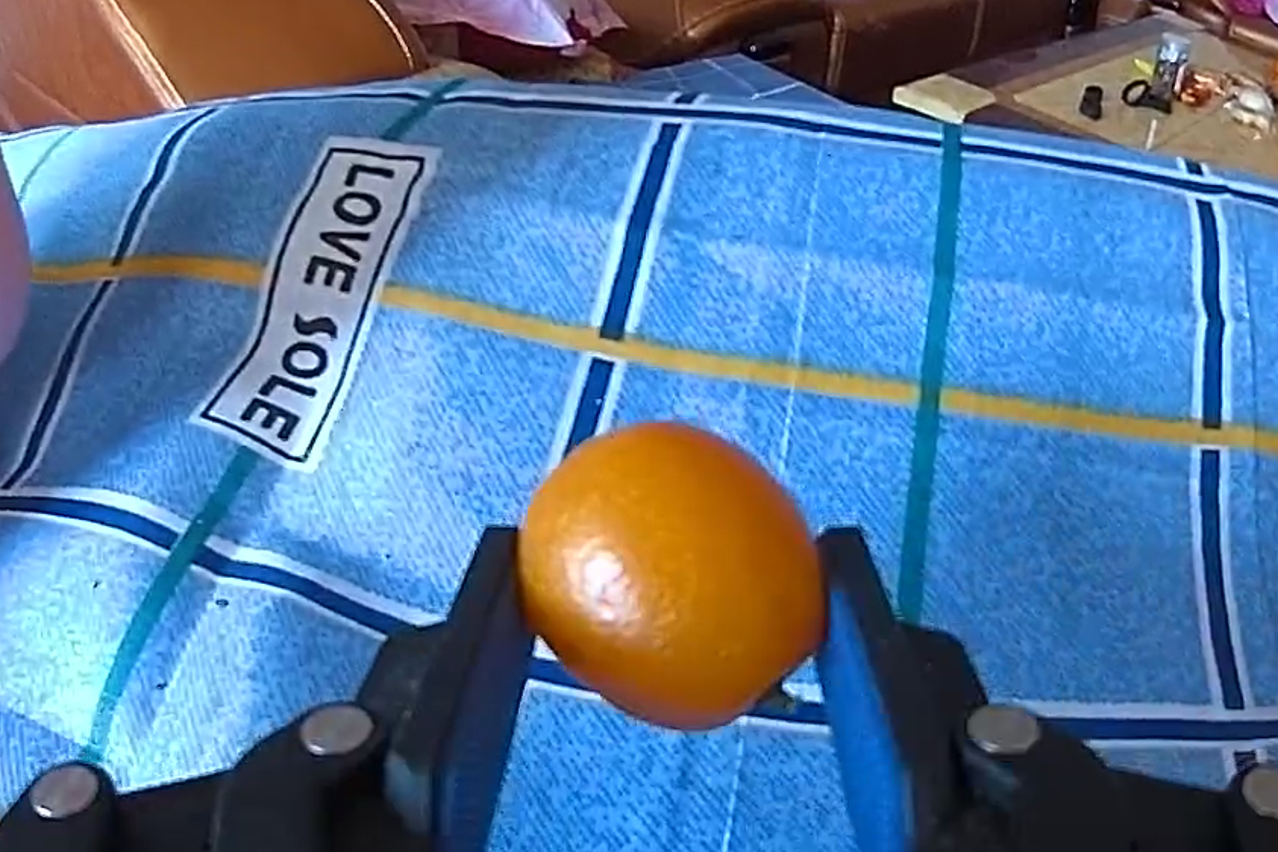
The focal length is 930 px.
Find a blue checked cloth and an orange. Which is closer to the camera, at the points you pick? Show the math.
Blue checked cloth: at (1131, 416), depth ≈ 21.4 cm
Orange: at (667, 558), depth ≈ 10.0 cm
Comparison: 10.0 < 21.4
Closer to the camera: orange
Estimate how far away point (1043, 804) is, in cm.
6.6
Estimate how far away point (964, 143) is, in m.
0.251
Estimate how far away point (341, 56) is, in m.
0.838
